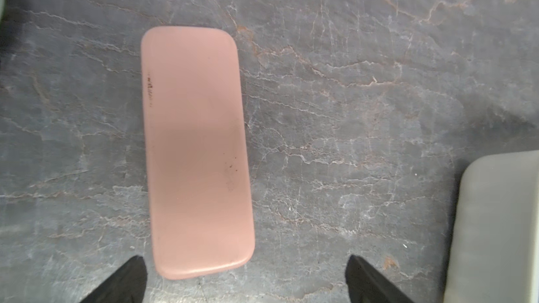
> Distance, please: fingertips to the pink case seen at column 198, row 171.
~7.2 cm
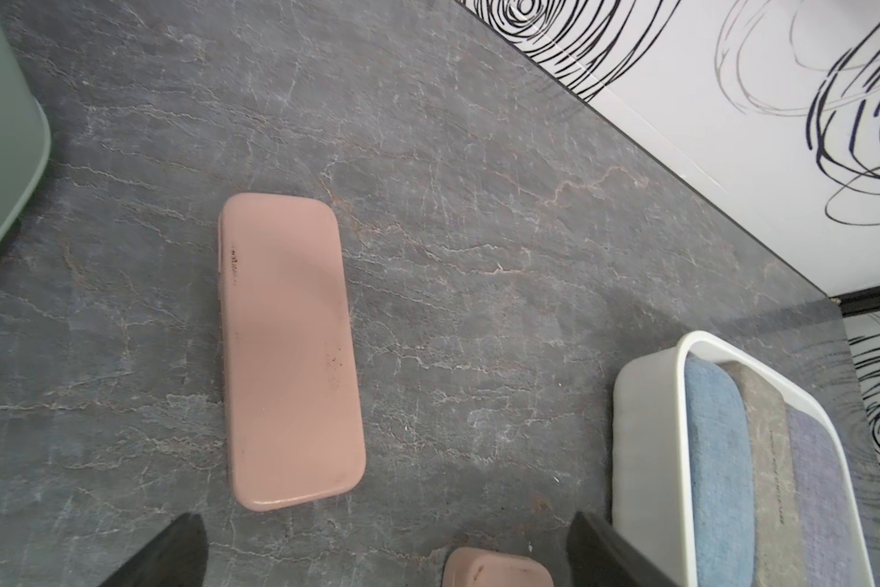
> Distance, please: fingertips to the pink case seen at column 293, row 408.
~12.5 cm
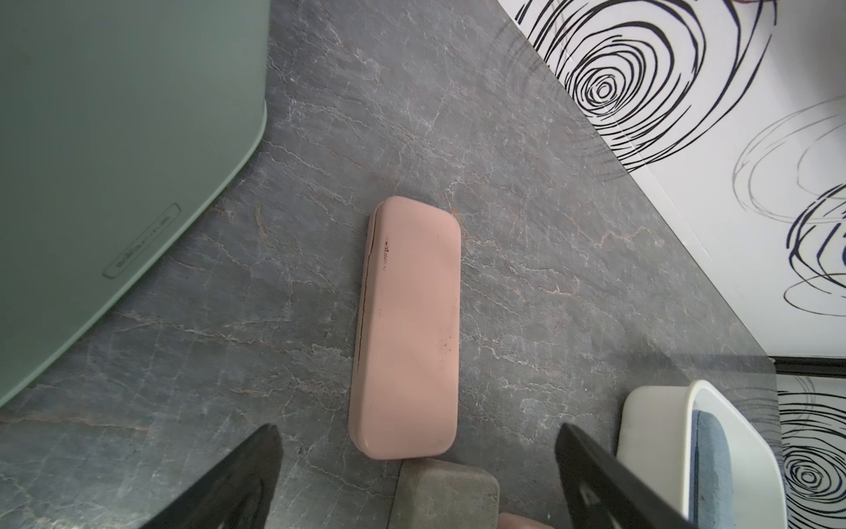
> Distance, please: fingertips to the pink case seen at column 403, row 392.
~9.8 cm
